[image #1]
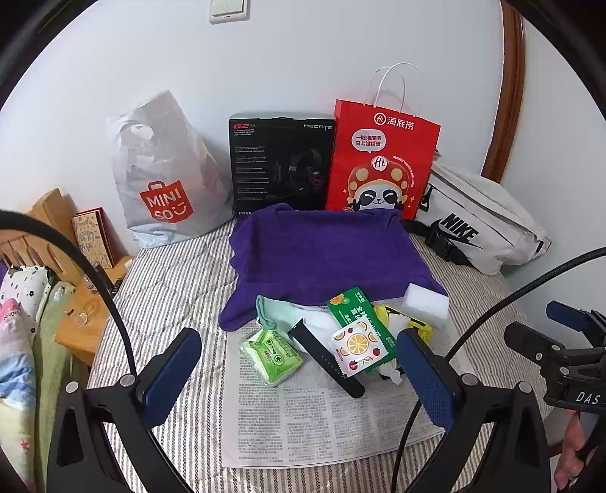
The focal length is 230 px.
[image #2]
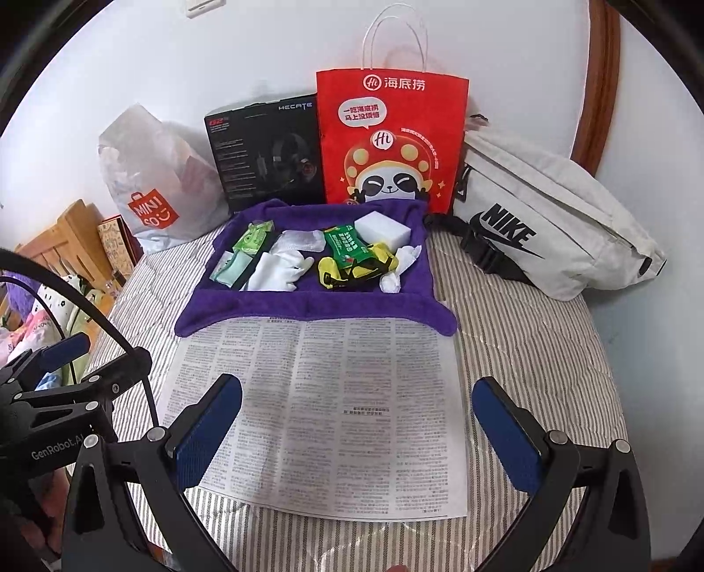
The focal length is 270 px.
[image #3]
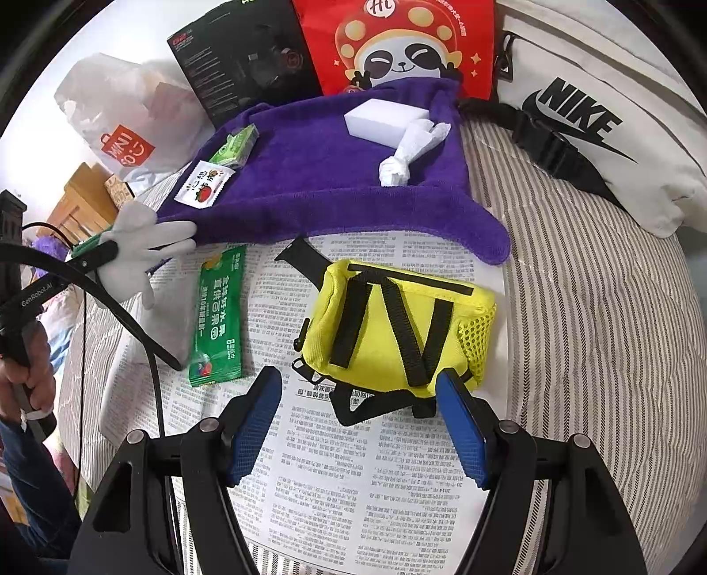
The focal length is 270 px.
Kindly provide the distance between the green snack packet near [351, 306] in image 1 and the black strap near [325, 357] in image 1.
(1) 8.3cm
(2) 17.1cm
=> (1) 8.3cm
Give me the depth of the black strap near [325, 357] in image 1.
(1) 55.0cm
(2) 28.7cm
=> (2) 28.7cm
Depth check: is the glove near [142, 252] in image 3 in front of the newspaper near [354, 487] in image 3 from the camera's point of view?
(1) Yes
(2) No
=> (2) No
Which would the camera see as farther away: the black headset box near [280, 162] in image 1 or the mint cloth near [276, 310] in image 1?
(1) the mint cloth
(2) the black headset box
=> (2) the black headset box
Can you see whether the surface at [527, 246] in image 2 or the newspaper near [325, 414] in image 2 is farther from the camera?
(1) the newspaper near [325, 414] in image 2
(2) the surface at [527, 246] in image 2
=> (2) the surface at [527, 246] in image 2
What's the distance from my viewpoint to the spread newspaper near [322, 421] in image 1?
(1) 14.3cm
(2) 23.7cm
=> (2) 23.7cm
